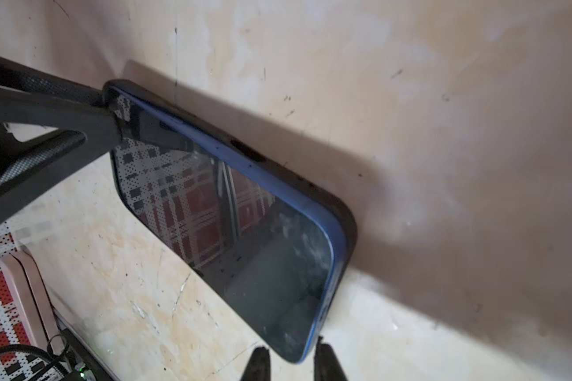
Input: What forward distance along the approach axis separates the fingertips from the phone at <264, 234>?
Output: 0.035 meters
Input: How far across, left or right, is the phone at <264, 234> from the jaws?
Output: left by 0.009 meters
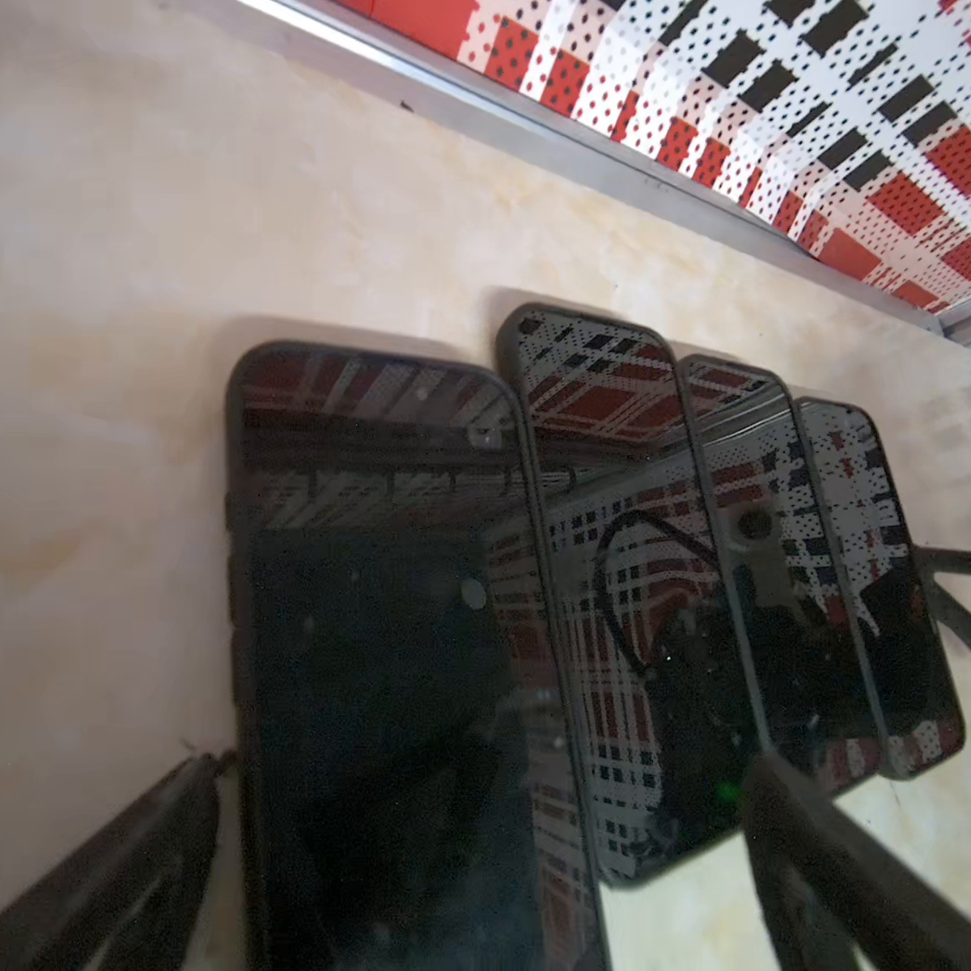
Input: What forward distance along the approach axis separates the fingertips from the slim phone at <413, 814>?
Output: 0.008 meters
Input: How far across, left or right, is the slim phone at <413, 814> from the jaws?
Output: left by 0.012 meters
